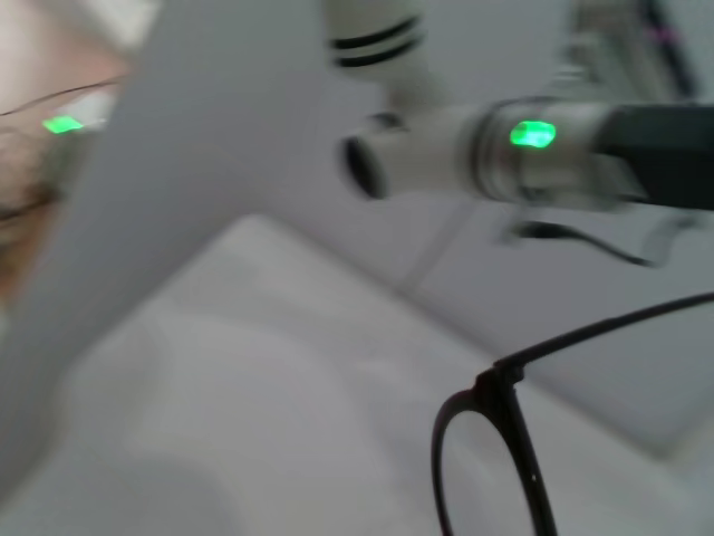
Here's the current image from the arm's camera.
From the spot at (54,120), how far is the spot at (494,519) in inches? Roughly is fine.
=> 75 inches
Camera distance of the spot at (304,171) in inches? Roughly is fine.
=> 29 inches
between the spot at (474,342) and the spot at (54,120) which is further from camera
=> the spot at (54,120)
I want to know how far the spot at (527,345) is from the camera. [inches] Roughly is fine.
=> 31 inches
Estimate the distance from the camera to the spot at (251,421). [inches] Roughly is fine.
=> 17 inches
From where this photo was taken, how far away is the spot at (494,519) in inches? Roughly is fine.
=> 20 inches
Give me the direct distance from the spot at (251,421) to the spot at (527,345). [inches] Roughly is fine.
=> 17 inches
